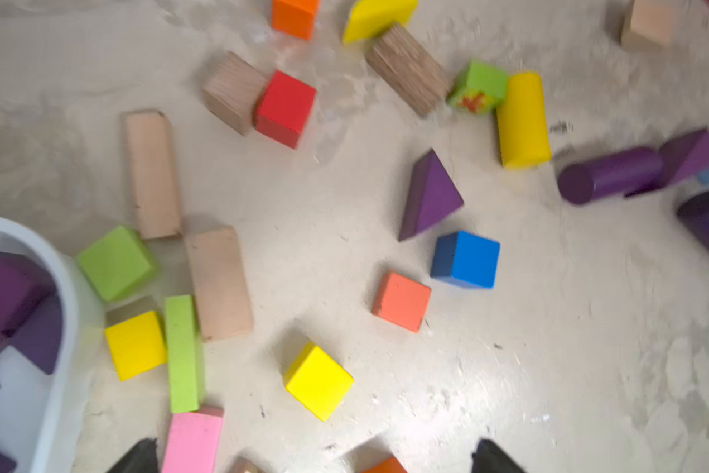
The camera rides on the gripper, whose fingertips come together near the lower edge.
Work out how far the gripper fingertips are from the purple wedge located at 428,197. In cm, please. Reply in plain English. The distance separating the purple wedge located at 428,197 from the fingertips is 17.6 centimetres.
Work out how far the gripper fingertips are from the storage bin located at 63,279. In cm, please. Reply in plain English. The distance separating the storage bin located at 63,279 from the fingertips is 14.3 centimetres.
